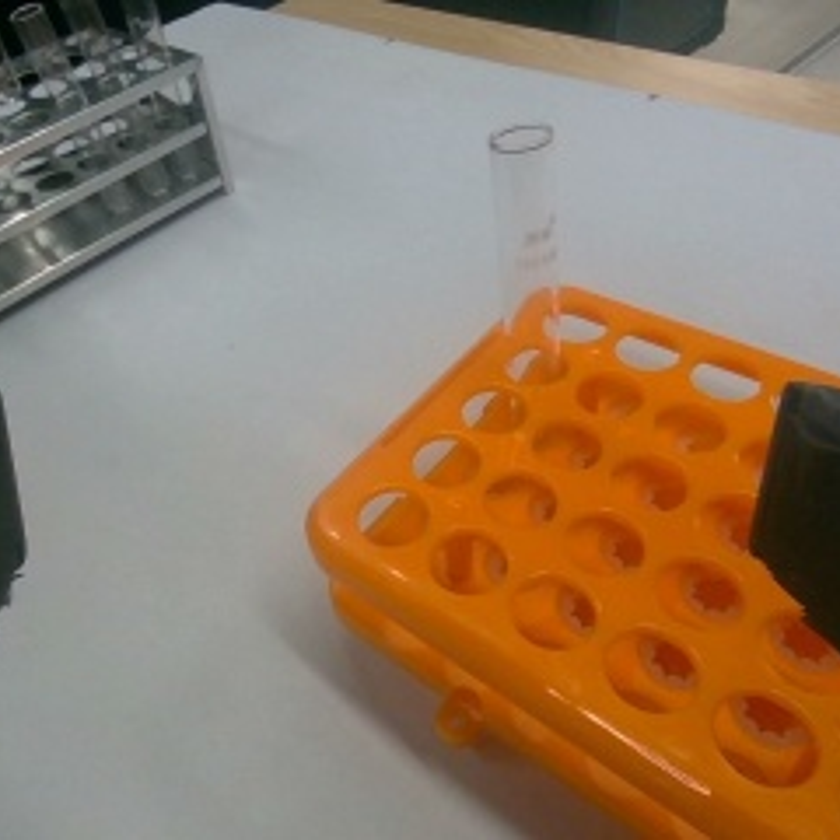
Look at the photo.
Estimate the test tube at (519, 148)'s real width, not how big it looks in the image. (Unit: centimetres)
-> 1.4 centimetres
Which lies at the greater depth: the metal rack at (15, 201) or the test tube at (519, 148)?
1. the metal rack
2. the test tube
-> 1. the metal rack
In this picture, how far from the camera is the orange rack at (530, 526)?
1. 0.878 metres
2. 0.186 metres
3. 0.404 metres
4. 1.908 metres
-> 2. 0.186 metres
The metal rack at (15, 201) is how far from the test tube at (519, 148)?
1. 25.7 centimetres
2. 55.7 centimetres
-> 1. 25.7 centimetres
